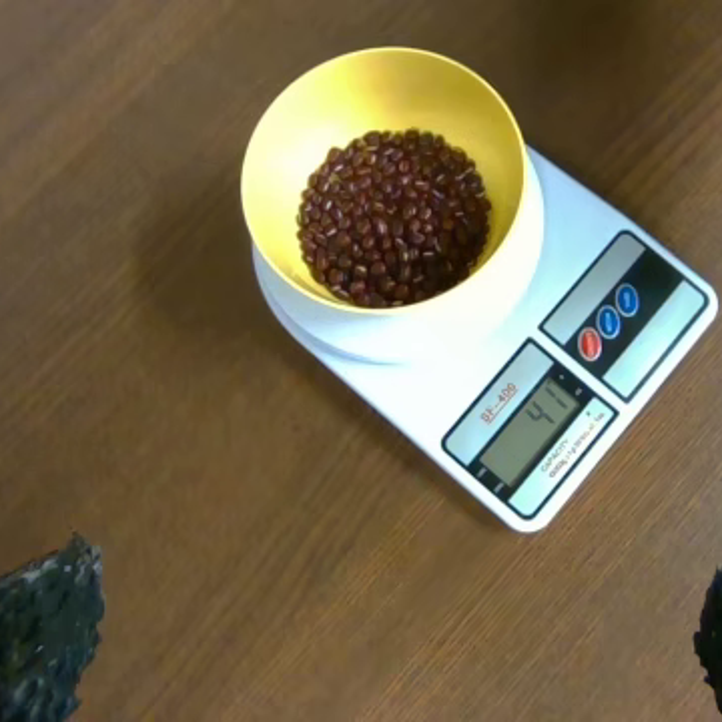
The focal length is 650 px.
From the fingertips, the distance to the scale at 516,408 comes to 8.6 inches.
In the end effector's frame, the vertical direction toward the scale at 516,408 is down.
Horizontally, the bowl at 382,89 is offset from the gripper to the left.
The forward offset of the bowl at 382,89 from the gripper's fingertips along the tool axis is 9.9 inches.
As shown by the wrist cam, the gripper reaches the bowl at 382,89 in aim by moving up.
